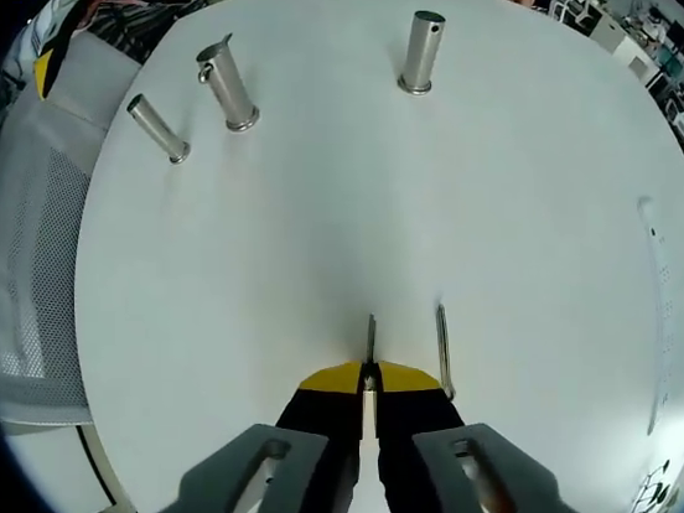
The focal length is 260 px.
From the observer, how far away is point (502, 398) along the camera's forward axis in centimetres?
11.4

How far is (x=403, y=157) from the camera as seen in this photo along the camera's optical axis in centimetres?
14.8

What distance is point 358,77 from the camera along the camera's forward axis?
0.167 m

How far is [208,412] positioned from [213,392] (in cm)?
1.5

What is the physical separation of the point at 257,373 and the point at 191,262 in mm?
75

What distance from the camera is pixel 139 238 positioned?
0.476ft

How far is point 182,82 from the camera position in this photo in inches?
7.16

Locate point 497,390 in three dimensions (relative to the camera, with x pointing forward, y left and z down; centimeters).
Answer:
(11.6, -8.6, 7.7)

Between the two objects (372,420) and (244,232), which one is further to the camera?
(244,232)

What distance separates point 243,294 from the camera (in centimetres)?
13.4

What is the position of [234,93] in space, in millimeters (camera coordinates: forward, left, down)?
(128, 67, -98)

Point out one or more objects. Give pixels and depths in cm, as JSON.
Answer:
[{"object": "cotter pin", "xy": [371, 338], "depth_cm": 12.7}, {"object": "white table", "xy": [538, 192], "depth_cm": 14.1}]

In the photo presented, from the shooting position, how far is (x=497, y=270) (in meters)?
0.131

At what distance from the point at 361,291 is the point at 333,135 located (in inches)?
3.85

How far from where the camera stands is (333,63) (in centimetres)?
17.2

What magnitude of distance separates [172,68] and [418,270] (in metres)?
0.325

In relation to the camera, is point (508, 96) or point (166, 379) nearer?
point (166, 379)

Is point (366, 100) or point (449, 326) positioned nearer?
point (449, 326)
